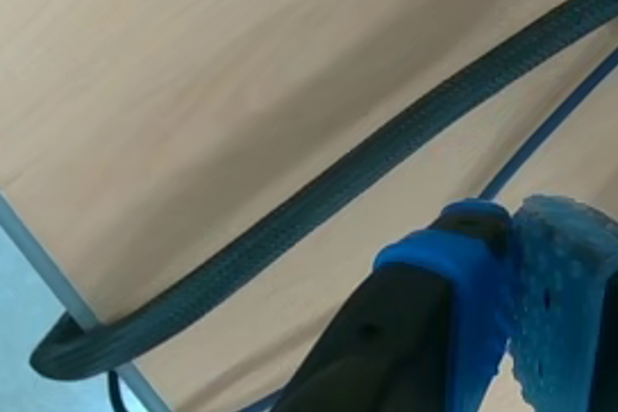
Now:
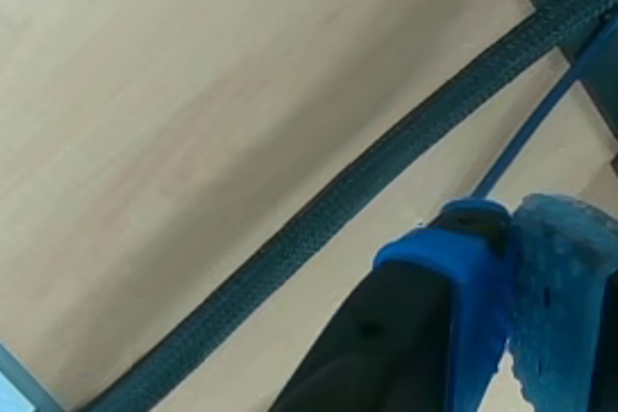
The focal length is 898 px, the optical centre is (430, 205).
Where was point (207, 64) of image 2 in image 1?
out of view
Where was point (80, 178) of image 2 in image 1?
[136, 95]
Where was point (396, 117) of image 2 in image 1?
[452, 66]
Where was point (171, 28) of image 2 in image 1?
out of view
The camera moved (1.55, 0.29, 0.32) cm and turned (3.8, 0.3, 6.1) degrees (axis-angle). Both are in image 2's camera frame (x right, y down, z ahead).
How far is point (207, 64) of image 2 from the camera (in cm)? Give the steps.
Match in image 1: out of view, so can't triangulate
Depth by eye ≈ 33.0 cm
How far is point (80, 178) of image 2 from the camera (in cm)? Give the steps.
Match in image 1: (136, 95)
Lens distortion: small
Without the rotation = (136, 95) rotated by (-3.8, -0.3, -6.1) degrees = (125, 187)
Disparity in x = 125 − 80 = 45 px
Pixels from centre = 125 − 430 = -305 px
Depth = (focal length × move right − pixels from centre × move ahead) / disparity = (898 × 1.55 − (-305) × 0.32) / 45 = (1391.9 − (-97.6)) / 45 = 1489.5 / 45 = 33.1 cm
